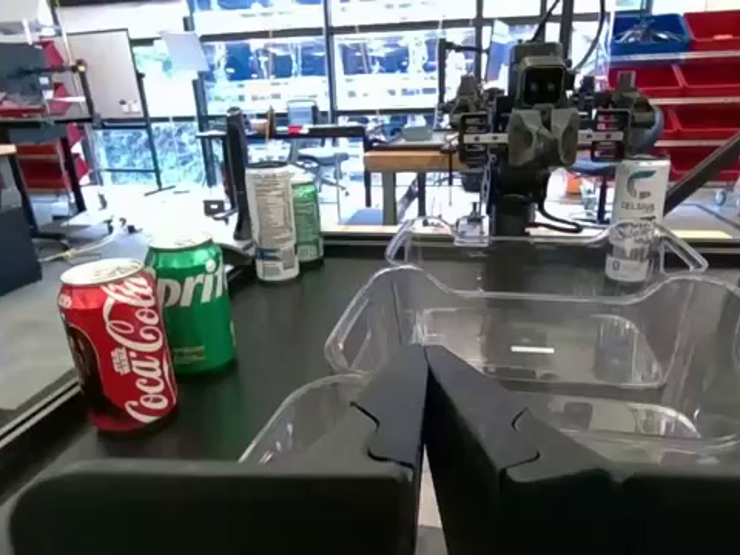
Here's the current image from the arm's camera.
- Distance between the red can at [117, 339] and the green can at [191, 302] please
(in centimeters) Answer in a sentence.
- In the real scene, the red can at [117, 339] and the green can at [191, 302] are separated by 7.8 cm, point to point.
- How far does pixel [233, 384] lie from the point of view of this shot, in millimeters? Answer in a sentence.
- The distance between the lens and pixel [233, 384] is 412 mm.
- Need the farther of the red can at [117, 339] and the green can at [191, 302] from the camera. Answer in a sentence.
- Between the red can at [117, 339] and the green can at [191, 302], the greater distance from the camera belongs to the green can.
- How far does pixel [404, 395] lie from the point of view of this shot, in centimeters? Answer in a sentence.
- In camera coordinates, pixel [404, 395] has a depth of 7.8 cm.
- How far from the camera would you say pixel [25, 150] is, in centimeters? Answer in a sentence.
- From the viewpoint of this photo, pixel [25, 150] is 363.1 cm away.
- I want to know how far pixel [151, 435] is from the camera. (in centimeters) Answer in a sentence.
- The estimated depth of pixel [151, 435] from the camera is 36.0 cm.
